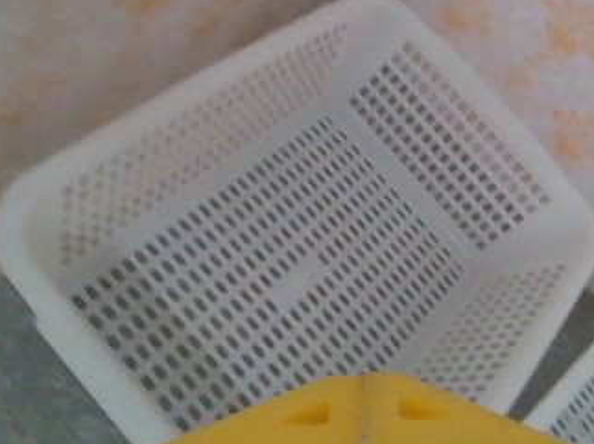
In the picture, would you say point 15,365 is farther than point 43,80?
Yes

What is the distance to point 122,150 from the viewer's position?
399 millimetres

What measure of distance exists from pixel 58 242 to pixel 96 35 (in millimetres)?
115

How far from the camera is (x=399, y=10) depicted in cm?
53.4

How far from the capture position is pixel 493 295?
542mm

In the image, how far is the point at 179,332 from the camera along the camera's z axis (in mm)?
469

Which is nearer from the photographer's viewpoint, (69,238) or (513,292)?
(69,238)

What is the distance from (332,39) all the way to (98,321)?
25.0 cm

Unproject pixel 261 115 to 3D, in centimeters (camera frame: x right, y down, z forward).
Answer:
(-2.5, -7.7, 51.8)

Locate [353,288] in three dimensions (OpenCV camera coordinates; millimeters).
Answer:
(42, 47, 535)

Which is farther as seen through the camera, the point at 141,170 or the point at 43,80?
the point at 141,170

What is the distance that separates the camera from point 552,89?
0.567m

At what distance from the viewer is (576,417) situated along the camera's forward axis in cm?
57.3

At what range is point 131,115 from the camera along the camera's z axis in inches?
15.81

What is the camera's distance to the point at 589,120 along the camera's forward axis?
0.561 meters

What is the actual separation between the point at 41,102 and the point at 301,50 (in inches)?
6.93

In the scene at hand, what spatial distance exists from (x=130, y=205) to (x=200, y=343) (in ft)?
0.320

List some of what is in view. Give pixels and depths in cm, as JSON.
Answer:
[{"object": "outer white basket", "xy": [198, 109], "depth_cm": 43.7}]
